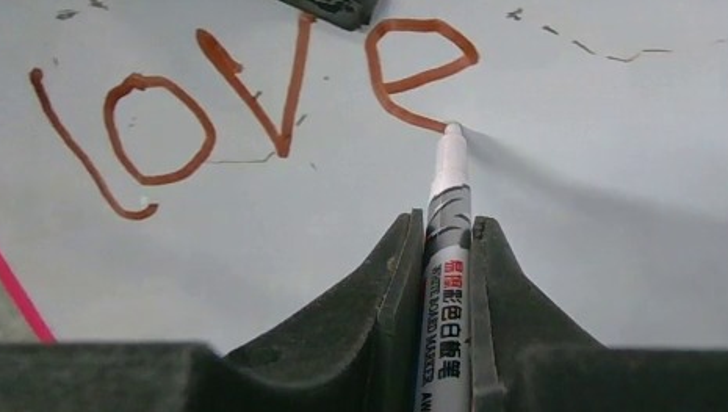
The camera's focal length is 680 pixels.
Query: What's the camera depth reading for the spot at <490, 113>?
Result: The depth is 18.0 cm.
Query: Give me the range from the camera to the marker seen at <446, 290>.
Result: Looks like 12.4 cm.
Query: How long would a straight line from the spot at <266, 278> to the marker seen at <446, 290> be?
Result: Roughly 11.7 cm.
Query: Estimate how far from the lens the spot at <266, 278> is.
Result: The camera is 23.1 cm from the spot at <266, 278>.
Query: Give me the range from the camera to the spot at <719, 66>.
Result: 15.8 cm, roughly.
Query: Hey, which is nearer the camera, the spot at <321, 262> or the spot at <428, 315>?
Result: That's the spot at <428, 315>.
